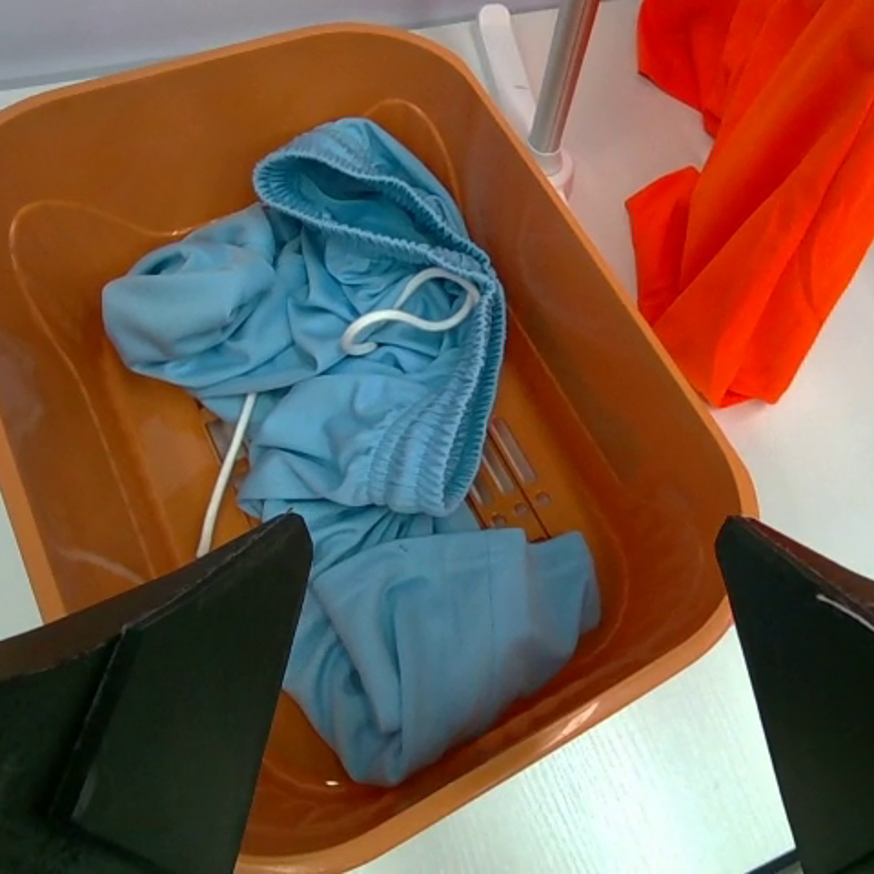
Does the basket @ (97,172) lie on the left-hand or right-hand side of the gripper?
left

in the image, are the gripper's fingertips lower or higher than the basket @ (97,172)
lower

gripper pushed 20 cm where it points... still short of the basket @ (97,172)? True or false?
true

